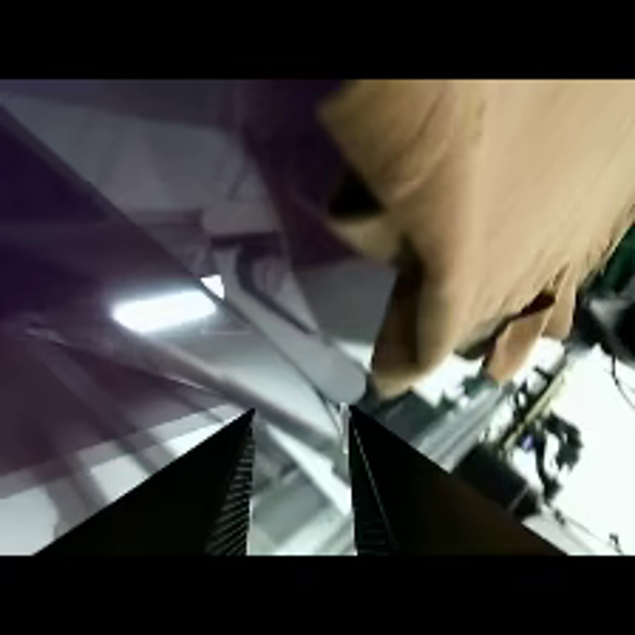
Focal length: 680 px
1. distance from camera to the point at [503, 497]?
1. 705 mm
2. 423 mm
1
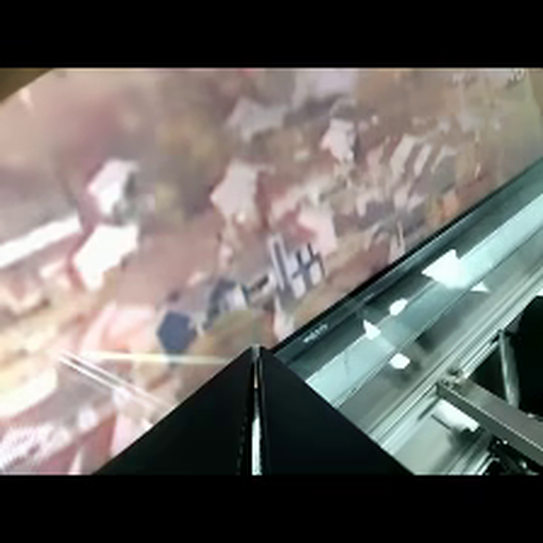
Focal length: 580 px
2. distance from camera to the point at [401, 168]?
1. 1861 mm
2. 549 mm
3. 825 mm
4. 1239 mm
2
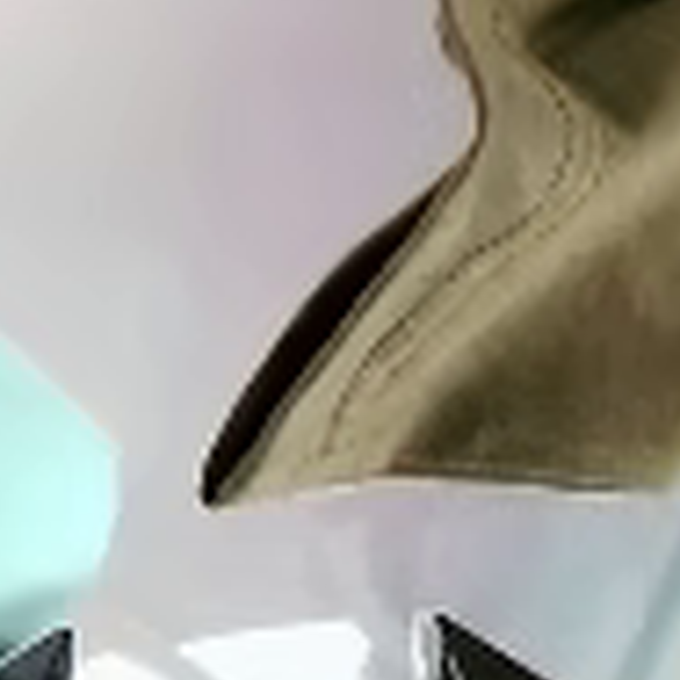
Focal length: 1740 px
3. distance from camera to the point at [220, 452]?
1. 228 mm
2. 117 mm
1
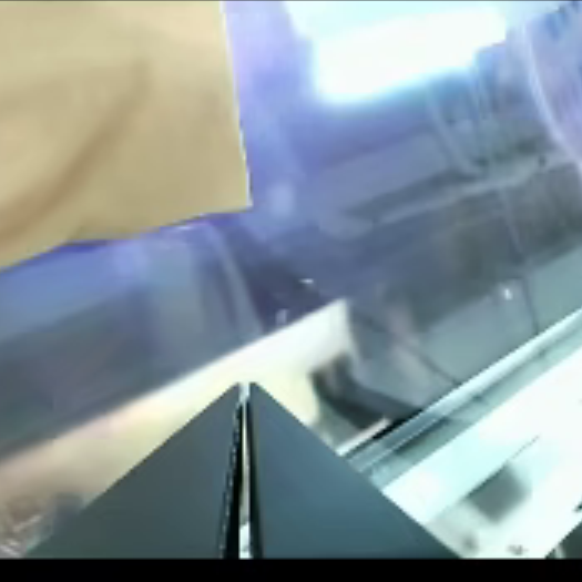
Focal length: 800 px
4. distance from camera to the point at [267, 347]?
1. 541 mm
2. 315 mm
1
